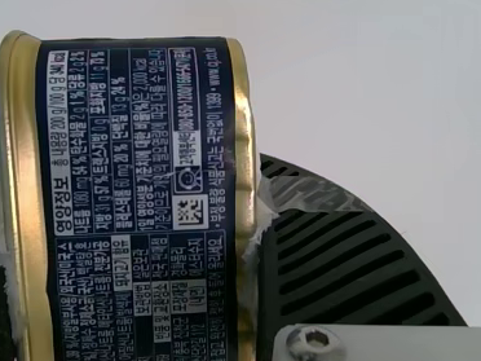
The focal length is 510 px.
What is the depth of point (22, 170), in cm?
9.4
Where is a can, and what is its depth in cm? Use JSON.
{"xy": [127, 135], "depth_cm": 9.6}
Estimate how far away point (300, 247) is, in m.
0.09
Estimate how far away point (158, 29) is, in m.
0.56
